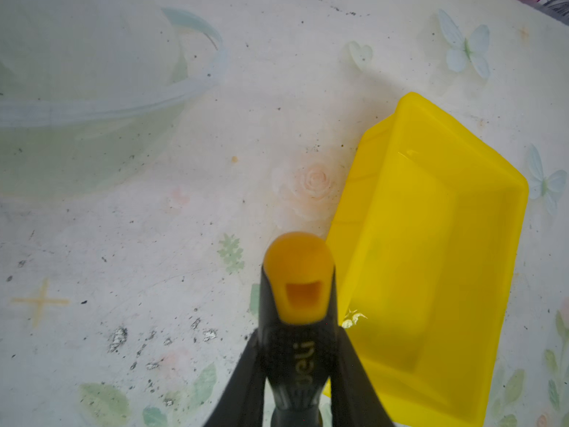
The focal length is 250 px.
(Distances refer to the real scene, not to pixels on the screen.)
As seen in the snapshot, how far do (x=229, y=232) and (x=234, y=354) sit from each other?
4.10 inches

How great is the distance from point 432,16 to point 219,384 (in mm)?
496

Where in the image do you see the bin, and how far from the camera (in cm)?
[430,220], 29.7 cm

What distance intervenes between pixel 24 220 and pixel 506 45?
64.4 centimetres

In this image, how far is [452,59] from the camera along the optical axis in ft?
1.09

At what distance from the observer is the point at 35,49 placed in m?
0.20

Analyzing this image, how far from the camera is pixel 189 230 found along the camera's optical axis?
8.92 inches

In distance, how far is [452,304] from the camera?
0.27 m

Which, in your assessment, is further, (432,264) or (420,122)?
(432,264)

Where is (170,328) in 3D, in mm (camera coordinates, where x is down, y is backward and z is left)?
(91, -220, 96)

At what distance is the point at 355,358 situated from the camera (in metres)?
0.07

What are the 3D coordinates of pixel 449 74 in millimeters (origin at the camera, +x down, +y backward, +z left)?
(-187, -330, -237)

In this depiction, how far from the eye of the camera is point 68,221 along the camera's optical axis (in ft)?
0.67

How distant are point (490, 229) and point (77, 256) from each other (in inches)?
15.66

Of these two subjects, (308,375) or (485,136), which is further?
(485,136)

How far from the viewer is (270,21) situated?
0.842ft

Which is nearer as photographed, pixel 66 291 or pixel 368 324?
pixel 66 291

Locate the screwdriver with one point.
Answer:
[298,281]

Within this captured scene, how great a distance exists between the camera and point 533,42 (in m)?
0.40
